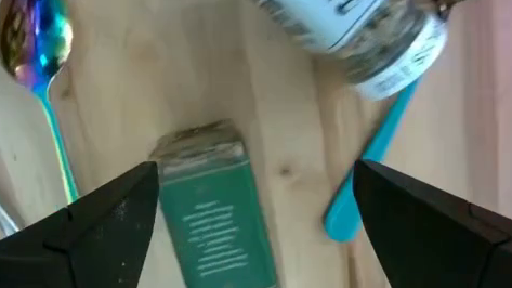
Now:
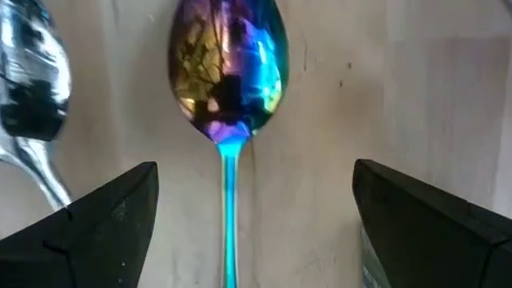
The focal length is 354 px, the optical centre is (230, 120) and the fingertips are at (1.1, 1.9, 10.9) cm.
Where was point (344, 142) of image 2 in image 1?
[136, 84]
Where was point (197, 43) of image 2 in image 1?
[19, 30]
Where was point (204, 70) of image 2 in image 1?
[24, 47]
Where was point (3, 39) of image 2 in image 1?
out of view
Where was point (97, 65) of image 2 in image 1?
out of view
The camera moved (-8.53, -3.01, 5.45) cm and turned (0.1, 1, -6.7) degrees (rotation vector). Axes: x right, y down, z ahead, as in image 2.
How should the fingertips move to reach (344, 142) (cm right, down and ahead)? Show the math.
Same point in image 1: (136, 84)
Lens distortion: small
Corrected for the turn = (136, 84) rotated by (-0.1, -1, 6.7) degrees = (134, 73)
Shift in x = 134 - 344 = -210 px
Pixels from centre = 134 - 230 = -96 px
Depth = (focal length × move right - pixels from centre × move ahead) / shift = (354 × (-8.53) - (-96) × 5.45) / (-210) = (-3019.62 - (-523.2)) / (-210) = -2496.42 / (-210) = 11.9 cm
Right of the camera = (x - centre x) × depth / focal length = (344 - 230) × 11.9 / 354 = 3.8 cm
Down from the camera = (y - centre y) × depth / focal length = (142 - 120) × 11.9 / 354 = 0.7 cm
From the fingertips = (right, down, depth) - fingertips = (3.8, 0.7, 11.9) - (1.1, 1.9, 10.9) = (2.7, -1.2, 1.0) cm
Between the fingers? maybe
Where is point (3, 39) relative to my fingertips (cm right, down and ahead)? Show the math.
Same point in image 1: out of view, so can't triangulate
Estimated depth ≈ 10.0 cm
Right of the camera = (x - centre x) × depth / focal length = (3 - 230) × 10.0 / 354 = -6.4 cm
Down from the camera = (y - centre y) × depth / focal length = (39 - 120) × 10.0 / 354 = -2.3 cm
From the fingertips = (right, down, depth) - fingertips = (-6.4, -2.3, 10.0) - (1.1, 1.9, 10.9) = (-7.5, -4.2, -0.9) cm
Between the fingers? no
